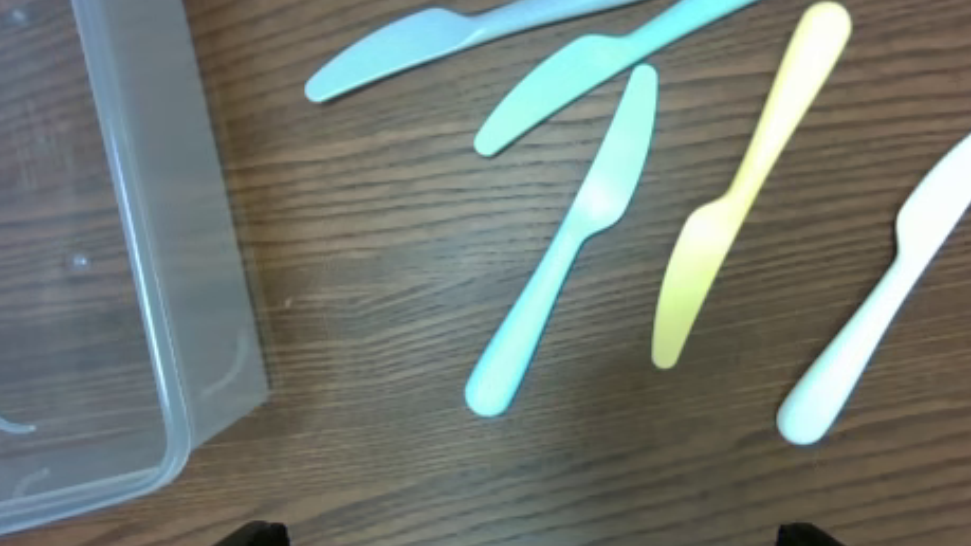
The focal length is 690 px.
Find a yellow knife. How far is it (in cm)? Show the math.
Position in the image: (716, 221)
Opposite edges: (652, 345), (834, 4)
Size in the image = √((834 − 652)² + (345 − 4)²) = 387 px
Real size ≈ 16.7 cm
Depth = focal length × real size / size in the image = 690 × 16.7 / 387 = 29.8 cm
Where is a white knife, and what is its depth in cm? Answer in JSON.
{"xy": [940, 199], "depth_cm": 29.7}
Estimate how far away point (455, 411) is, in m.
0.324
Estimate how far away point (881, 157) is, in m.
0.302
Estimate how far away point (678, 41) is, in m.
0.304
